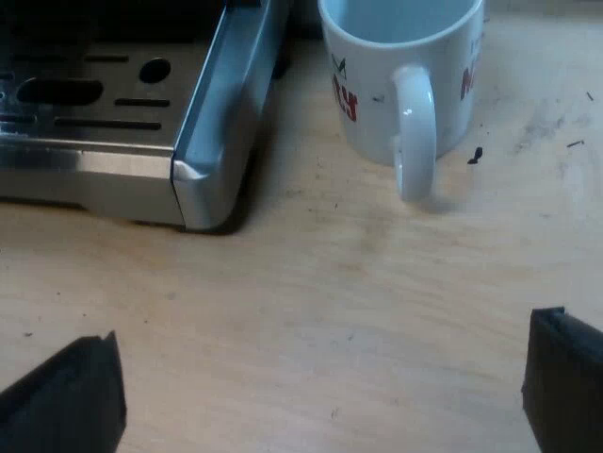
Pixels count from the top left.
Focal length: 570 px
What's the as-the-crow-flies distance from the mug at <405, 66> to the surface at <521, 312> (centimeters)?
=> Approximately 13.7 centimetres
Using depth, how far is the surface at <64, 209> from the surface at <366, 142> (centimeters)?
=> Approximately 19.8 centimetres
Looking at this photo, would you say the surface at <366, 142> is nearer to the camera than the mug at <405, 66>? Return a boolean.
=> False
